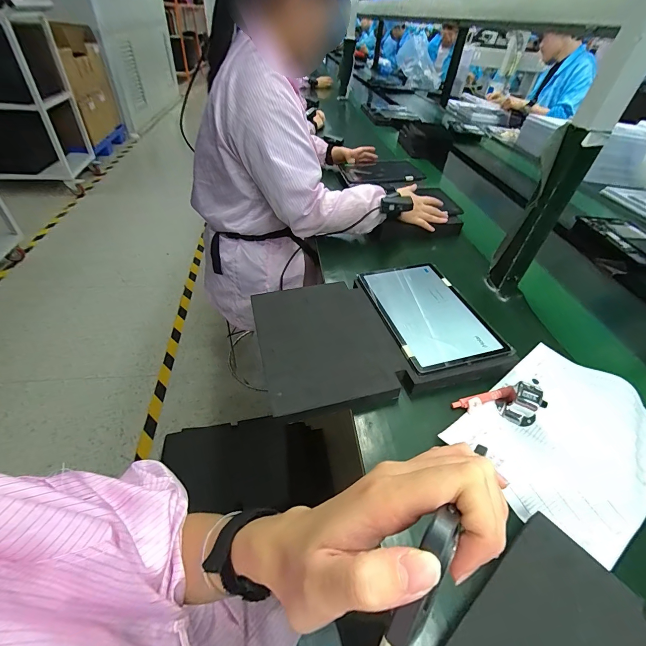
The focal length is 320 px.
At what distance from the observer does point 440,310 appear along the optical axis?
0.585m

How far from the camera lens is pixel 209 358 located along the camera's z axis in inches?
58.15

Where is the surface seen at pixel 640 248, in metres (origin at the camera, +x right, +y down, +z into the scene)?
(0.873, -0.205, 0.888)

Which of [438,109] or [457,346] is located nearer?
[457,346]

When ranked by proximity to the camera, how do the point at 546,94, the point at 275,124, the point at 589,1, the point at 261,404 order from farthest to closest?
the point at 546,94 > the point at 261,404 > the point at 589,1 > the point at 275,124

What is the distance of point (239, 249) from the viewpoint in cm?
91.4

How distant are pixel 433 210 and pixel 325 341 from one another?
0.531 m

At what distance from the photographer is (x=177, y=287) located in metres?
1.908

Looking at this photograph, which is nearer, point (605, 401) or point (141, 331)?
point (605, 401)

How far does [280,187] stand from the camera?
0.694m

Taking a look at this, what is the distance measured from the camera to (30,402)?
133.8 centimetres

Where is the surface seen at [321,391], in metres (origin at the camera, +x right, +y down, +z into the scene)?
(-0.002, 0.095, 0.450)

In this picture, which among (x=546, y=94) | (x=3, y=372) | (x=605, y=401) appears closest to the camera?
(x=605, y=401)

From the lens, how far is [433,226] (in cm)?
81.8

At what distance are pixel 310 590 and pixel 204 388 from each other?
52.35 inches

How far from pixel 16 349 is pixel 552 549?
87.01 inches

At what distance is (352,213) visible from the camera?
2.402 feet

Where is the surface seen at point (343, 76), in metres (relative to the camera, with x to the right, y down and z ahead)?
(0.136, -1.666, 2.186)

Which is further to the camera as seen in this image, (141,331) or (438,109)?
(438,109)

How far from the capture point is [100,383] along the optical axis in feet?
4.577

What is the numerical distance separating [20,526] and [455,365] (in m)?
0.490

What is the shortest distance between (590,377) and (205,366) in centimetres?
133.5

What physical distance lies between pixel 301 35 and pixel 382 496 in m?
0.996
